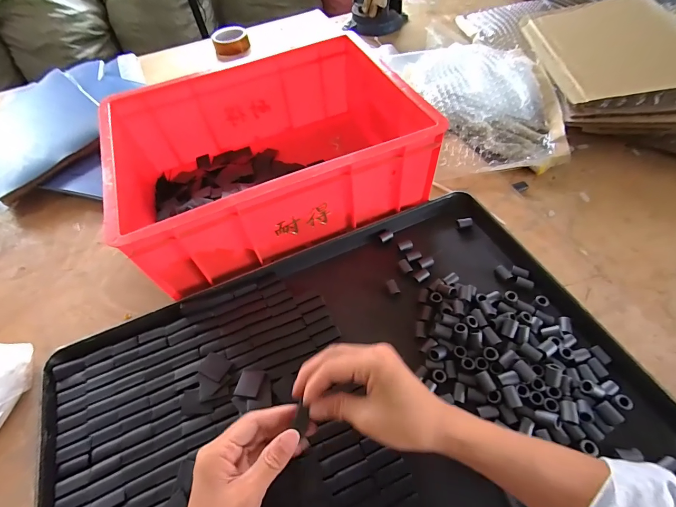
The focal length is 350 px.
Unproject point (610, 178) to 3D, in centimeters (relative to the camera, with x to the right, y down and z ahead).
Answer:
(41.5, -11.4, 53.2)

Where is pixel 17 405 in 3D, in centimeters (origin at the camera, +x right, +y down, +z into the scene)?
(-36.8, 17.4, 40.1)

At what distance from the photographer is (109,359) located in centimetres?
41.0

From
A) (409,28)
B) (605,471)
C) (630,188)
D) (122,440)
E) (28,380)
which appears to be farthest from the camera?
(409,28)

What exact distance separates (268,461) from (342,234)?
0.967 feet

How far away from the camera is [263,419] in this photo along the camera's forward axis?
0.976 ft

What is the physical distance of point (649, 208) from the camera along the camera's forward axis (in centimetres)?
49.2

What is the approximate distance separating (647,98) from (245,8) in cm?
194.4

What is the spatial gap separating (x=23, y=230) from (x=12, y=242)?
2.7 centimetres

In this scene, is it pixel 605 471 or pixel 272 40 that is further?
pixel 272 40

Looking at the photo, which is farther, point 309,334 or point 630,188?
point 630,188

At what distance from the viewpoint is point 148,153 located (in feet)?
1.89

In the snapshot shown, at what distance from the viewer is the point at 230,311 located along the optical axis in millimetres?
434

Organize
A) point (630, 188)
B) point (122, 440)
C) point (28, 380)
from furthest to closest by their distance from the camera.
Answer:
point (630, 188)
point (28, 380)
point (122, 440)

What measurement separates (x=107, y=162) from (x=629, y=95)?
72.3 centimetres

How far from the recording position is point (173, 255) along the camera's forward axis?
15.67 inches

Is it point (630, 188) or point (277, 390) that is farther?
point (630, 188)

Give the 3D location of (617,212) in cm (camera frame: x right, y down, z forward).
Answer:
(40.0, -5.9, 50.1)

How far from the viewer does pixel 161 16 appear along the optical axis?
1764 mm

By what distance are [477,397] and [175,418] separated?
0.32 meters

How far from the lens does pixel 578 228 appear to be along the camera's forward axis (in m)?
0.50

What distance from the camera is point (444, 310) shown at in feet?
1.34

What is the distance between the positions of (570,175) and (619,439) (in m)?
0.39
